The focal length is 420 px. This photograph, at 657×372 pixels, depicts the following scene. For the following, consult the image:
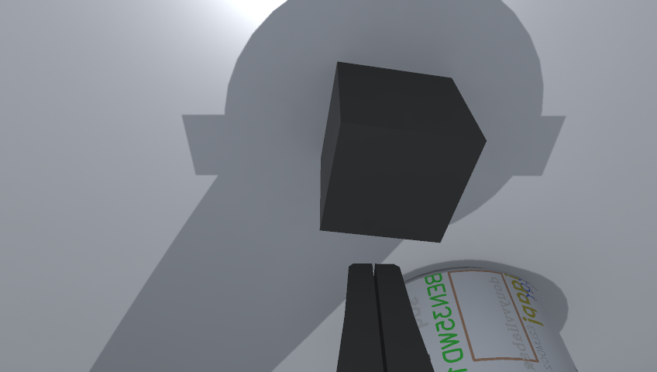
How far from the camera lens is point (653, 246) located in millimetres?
153

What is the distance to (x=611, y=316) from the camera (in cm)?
18.0

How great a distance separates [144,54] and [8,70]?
0.120 ft

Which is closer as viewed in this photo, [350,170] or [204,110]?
[350,170]

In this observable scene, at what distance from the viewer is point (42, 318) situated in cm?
17.8

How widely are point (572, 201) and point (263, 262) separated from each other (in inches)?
4.29

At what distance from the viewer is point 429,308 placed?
0.475ft

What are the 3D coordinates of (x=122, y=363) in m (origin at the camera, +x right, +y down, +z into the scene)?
(-0.099, 0.085, 0.202)

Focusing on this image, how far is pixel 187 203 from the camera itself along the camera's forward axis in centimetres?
13.9

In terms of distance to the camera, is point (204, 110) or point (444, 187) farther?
point (204, 110)

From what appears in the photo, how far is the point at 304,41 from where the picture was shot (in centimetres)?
10.5

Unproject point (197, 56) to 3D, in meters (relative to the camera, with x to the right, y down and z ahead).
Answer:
(-0.033, -0.033, 0.108)

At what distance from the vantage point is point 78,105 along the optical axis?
0.116 meters

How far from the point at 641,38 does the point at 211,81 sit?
0.361 feet

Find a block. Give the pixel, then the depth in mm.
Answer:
(395, 153), 89 mm

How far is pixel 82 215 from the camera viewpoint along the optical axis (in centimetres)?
14.2
